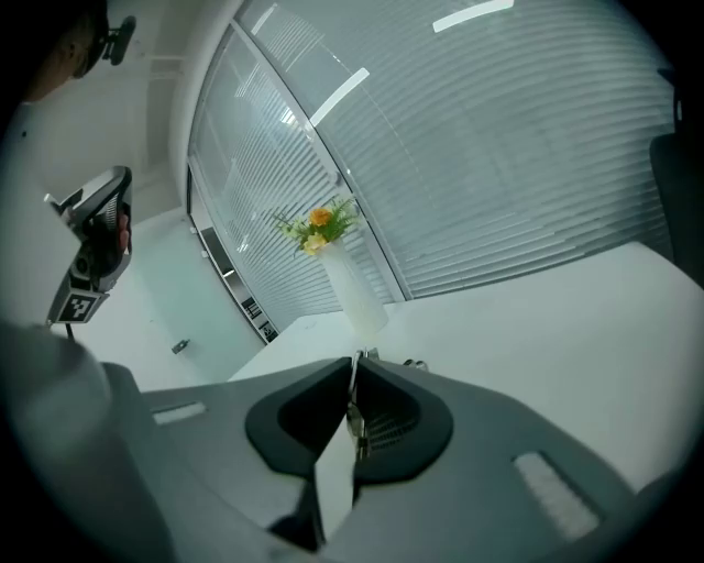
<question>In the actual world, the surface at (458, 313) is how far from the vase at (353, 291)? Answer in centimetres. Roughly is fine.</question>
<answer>23 centimetres</answer>
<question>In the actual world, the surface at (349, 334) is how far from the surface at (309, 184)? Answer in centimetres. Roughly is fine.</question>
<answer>46 centimetres</answer>
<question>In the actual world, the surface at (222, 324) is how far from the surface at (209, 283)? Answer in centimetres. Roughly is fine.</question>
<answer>51 centimetres</answer>
